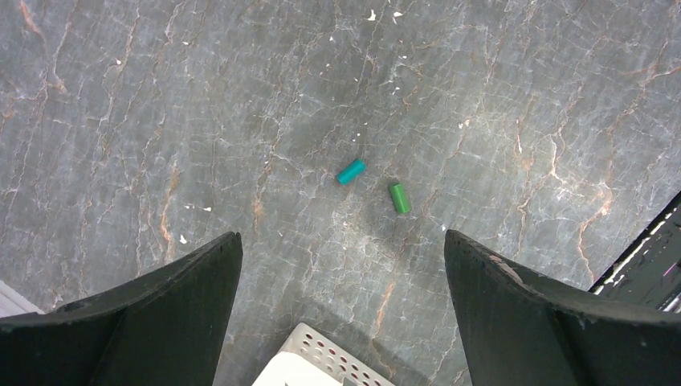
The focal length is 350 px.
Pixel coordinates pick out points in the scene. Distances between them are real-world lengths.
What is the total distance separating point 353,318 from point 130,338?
336 millimetres

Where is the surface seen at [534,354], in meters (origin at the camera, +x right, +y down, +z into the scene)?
(0.043, 0.036, 0.078)

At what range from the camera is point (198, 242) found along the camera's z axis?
390mm

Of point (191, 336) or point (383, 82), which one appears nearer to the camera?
point (191, 336)

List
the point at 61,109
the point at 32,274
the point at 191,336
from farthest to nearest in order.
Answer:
1. the point at 32,274
2. the point at 61,109
3. the point at 191,336

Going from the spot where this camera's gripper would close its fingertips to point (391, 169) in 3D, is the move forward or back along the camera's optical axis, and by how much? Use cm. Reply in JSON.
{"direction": "forward", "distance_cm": 21.4}

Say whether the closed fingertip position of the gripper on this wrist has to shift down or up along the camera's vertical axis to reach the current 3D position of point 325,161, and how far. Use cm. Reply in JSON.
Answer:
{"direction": "up", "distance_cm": 5.3}

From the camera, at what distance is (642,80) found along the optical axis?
333 mm

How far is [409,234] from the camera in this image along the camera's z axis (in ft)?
1.211

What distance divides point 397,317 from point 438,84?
9.87 inches

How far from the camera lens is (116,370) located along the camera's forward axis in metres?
0.068

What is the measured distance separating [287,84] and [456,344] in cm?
33.3

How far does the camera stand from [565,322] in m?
0.066

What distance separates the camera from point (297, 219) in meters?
0.377

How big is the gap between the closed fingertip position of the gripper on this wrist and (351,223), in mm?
224

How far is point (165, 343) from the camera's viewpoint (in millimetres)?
85

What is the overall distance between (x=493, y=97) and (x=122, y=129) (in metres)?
0.399

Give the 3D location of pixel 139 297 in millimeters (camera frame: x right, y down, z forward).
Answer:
(-48, 24, 80)

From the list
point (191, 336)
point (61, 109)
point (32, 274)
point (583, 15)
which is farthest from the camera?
point (32, 274)

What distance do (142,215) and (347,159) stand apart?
0.242 meters

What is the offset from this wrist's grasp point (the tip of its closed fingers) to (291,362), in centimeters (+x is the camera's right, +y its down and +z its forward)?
(-4.6, 13.0, 15.8)

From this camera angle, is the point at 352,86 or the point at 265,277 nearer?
the point at 352,86

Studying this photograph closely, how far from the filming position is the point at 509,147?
0.350 metres

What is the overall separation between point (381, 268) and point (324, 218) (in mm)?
83

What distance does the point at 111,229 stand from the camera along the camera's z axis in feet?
1.304

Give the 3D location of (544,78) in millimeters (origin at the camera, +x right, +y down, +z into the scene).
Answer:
(196, -114, 340)
